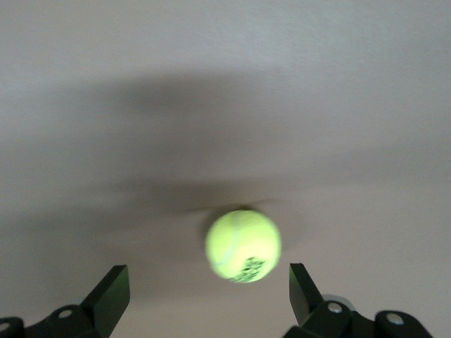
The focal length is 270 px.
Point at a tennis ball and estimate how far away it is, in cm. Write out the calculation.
Location: (243, 243)
Opposite edges: (206, 246), (280, 246)
Span in pixels = 280 − 206 = 74 px
Actual span ≈ 7.1 cm
Distance from the camera = focal length × actual span / span in pixels = 270 × 7.1 / 74 = 25.9 cm
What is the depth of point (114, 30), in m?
0.227
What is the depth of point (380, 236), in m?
0.301
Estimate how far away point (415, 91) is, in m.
0.249
